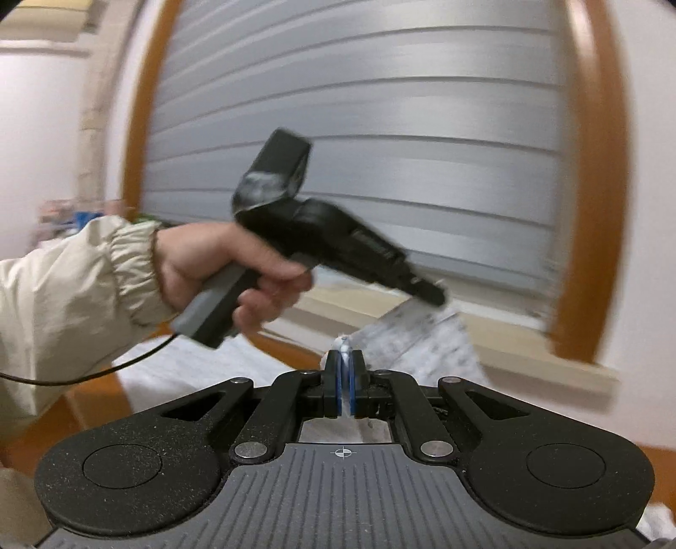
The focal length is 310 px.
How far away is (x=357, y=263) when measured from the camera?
0.23 m

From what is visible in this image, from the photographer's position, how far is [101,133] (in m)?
1.29

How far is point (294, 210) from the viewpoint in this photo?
0.24 metres

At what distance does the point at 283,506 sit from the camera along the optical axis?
0.04 meters

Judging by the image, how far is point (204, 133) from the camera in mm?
877

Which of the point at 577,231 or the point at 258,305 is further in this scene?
the point at 577,231

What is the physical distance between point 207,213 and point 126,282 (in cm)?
72.0

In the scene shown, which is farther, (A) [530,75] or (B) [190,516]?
(A) [530,75]

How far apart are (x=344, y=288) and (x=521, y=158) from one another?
1.363 feet

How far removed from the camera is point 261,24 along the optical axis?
0.70m

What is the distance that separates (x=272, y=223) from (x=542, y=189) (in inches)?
17.37

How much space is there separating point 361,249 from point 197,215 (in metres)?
0.88

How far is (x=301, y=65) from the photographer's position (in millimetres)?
646

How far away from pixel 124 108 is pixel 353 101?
135.5 centimetres

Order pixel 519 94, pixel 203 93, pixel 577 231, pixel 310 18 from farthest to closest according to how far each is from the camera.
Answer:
1. pixel 203 93
2. pixel 310 18
3. pixel 519 94
4. pixel 577 231

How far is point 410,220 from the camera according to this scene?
0.57 meters

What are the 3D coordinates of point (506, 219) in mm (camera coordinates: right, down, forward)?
(274, -115, 474)

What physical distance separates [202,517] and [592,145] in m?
0.52

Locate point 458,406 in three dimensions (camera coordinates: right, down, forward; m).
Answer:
(0.031, 0.031, 0.077)

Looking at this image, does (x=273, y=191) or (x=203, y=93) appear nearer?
(x=273, y=191)

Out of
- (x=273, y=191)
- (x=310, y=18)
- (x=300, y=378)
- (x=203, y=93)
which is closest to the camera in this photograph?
(x=300, y=378)

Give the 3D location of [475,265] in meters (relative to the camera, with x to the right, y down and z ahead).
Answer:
(0.229, -0.039, 0.513)

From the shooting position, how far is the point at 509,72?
413 mm
